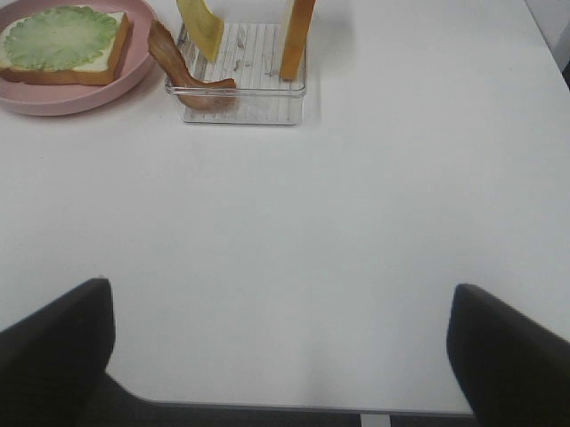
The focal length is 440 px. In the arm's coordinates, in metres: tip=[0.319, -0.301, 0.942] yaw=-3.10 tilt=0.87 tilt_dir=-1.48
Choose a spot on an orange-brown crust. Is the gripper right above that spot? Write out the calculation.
Orange-brown crust: pixel (66, 76)
Spot straight below the gripper: (295, 393)
Error right in the picture ≈ -0.230 m
Error up in the picture ≈ 0.304 m
Picture right, in the arm's axes = (cos(yaw), sin(yaw)) = (cos(-3.10), sin(-3.10)) = (-0.999, -0.042)
Picture up, in the arm's axes = (-sin(yaw), cos(yaw)) = (0.042, -0.999)
Move = error right * picture right + error up * picture up = -0.230 * (-0.999, -0.042) + 0.304 * (0.042, -0.999) = (0.243, -0.294) m
Target = tip + move = (0.319, -0.301) + (0.243, -0.294) = (0.562, -0.595) m
Distance to move = sqrt(0.243^2 + (-0.294)^2) = 0.381 m
Lined up (within 0.02 m)? 0.381 >= 0.02, so no
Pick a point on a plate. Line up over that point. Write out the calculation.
Plate: pixel (36, 100)
Spot straight below the gripper: (295, 393)
Error right in the picture ≈ -0.261 m
Error up in the picture ≈ 0.283 m
Picture right, in the arm's axes = (cos(yaw), sin(yaw)) = (cos(-3.10), sin(-3.10)) = (-0.999, -0.042)
Picture up, in the arm's axes = (-sin(yaw), cos(yaw)) = (0.042, -0.999)
Move = error right * picture right + error up * picture up = -0.261 * (-0.999, -0.042) + 0.283 * (0.042, -0.999) = (0.273, -0.272) m
Target = tip + move = (0.319, -0.301) + (0.273, -0.272) = (0.592, -0.573) m
Distance to move = sqrt(0.273^2 + (-0.272)^2) = 0.385 m
Already lined up (within 0.02 m)? 0.385 >= 0.02, so no
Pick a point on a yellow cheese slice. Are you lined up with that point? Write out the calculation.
Yellow cheese slice: pixel (205, 27)
Spot straight below the gripper: (295, 393)
Error right in the picture ≈ -0.093 m
Error up in the picture ≈ 0.377 m
Picture right, in the arm's axes = (cos(yaw), sin(yaw)) = (cos(-3.10), sin(-3.10)) = (-0.999, -0.042)
Picture up, in the arm's axes = (-sin(yaw), cos(yaw)) = (0.042, -0.999)
Move = error right * picture right + error up * picture up = -0.093 * (-0.999, -0.042) + 0.377 * (0.042, -0.999) = (0.109, -0.373) m
Target = tip + move = (0.319, -0.301) + (0.109, -0.373) = (0.428, -0.674) m
Distance to move = sqrt(0.109^2 + (-0.373)^2) = 0.389 m
Lined up (within 0.02 m)? 0.389 >= 0.02, so no
